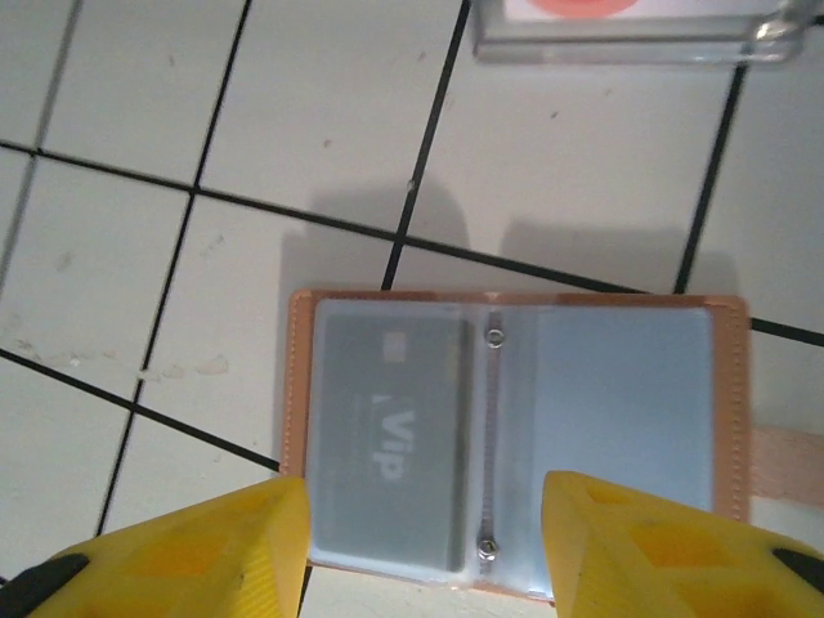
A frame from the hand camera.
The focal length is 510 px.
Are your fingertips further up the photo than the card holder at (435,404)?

no

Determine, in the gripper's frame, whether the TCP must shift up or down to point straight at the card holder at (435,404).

down

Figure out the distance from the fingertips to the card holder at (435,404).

about 8.5 centimeters

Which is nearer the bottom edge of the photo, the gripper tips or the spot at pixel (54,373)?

the gripper tips

